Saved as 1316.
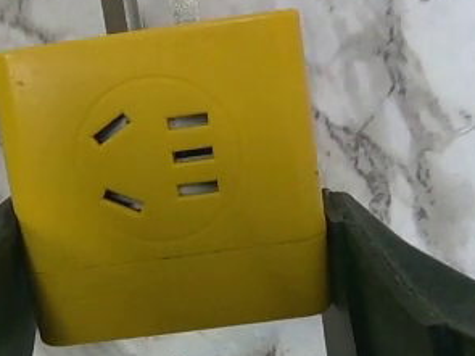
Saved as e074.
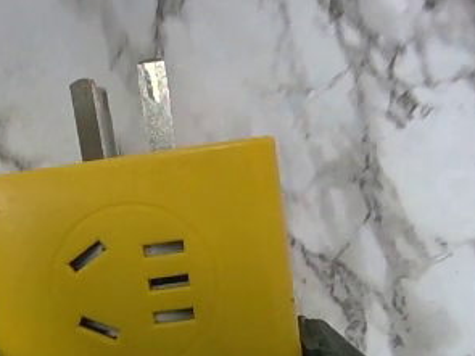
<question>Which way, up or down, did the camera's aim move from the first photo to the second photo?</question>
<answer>up</answer>
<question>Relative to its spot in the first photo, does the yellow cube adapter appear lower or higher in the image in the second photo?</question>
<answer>lower</answer>
